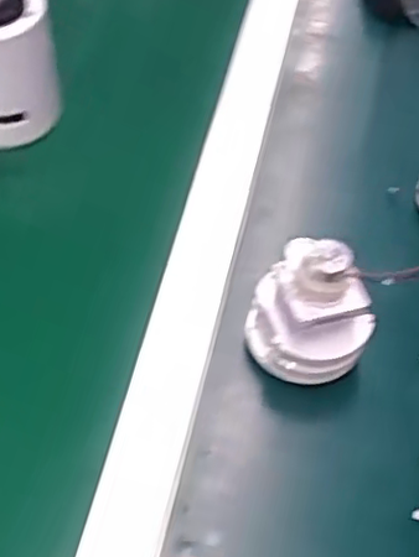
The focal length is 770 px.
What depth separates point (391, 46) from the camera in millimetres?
676

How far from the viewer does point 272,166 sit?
57.4 centimetres

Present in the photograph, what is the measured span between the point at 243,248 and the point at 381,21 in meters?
0.30

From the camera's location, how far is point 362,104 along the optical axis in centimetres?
63.7

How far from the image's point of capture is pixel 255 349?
1.515ft

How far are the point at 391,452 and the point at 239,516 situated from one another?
0.324 feet

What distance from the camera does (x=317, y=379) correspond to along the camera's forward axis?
454 millimetres

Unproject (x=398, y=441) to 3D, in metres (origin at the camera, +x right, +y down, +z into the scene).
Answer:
(0.113, 0.097, 0.449)

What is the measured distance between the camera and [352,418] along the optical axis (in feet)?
1.50

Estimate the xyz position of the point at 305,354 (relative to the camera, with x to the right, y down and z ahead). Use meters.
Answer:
(0.055, 0.044, 0.434)

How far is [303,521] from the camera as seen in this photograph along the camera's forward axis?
41.6cm

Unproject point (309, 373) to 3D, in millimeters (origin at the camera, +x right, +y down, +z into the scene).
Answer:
(59, 56, 448)

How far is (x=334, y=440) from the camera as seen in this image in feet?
1.47

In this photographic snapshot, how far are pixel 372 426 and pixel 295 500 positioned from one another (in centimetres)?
6.9

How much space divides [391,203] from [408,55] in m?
0.18

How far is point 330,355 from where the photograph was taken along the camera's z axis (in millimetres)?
435
